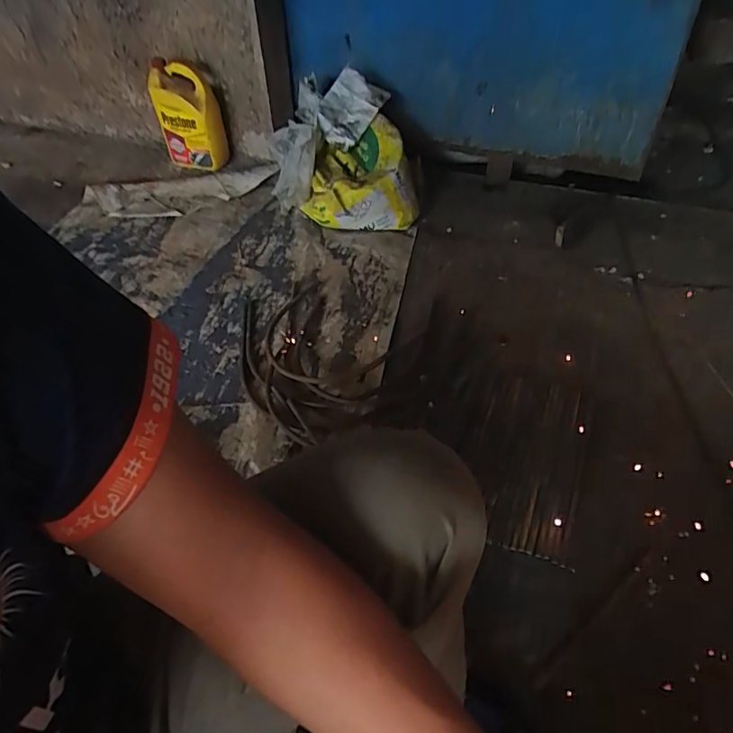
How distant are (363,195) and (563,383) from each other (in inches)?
29.39

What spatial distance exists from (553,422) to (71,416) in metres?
0.806

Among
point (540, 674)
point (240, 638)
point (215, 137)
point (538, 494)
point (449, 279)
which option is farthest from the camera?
point (215, 137)

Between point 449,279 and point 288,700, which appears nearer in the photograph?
point 288,700

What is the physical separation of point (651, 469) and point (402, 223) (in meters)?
0.860

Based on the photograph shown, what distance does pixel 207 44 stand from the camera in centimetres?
165.8

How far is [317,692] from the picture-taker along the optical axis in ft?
0.913

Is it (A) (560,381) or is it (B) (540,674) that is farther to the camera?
(A) (560,381)

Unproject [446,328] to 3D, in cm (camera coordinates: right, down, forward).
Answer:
(16.5, -7.9, 111.1)

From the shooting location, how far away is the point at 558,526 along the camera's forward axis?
0.810 metres

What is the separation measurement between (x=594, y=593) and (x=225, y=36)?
1.746 metres

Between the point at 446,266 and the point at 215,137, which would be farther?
the point at 215,137

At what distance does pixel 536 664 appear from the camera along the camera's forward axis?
712 mm

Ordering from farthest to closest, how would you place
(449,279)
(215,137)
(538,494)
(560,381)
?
(215,137), (449,279), (560,381), (538,494)

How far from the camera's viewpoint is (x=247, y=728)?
372 mm

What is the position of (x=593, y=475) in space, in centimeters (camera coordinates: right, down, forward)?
(35.8, 17.1, 84.3)

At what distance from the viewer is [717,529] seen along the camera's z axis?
770 millimetres

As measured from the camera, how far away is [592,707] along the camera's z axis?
2.168 feet

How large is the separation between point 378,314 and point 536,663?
730 millimetres

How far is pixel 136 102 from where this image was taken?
1.881 meters

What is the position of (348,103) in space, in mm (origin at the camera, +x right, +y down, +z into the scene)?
(-53, -753, 1532)

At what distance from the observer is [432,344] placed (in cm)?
109.5

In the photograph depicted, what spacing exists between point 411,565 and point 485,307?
2.869 feet
